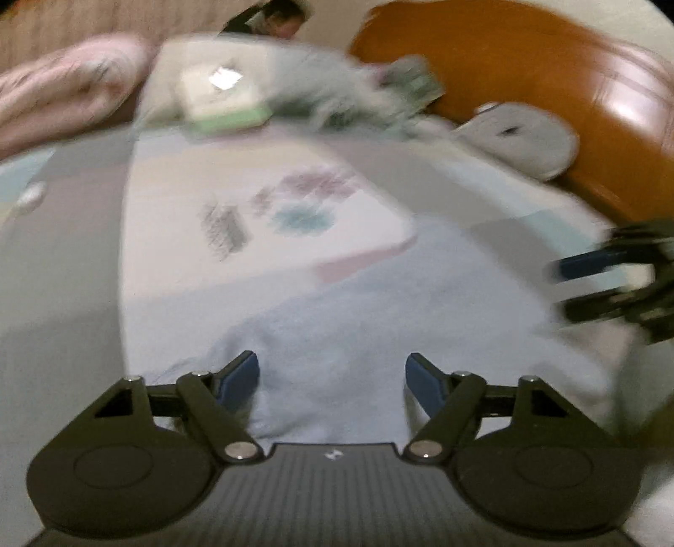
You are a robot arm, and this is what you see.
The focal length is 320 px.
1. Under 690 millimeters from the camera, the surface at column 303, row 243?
Yes.
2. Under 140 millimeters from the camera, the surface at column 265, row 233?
No.
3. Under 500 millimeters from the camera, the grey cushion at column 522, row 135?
No.
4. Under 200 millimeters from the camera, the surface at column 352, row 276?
No.
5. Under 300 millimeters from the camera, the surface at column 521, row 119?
No.
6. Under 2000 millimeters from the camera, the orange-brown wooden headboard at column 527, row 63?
Yes.
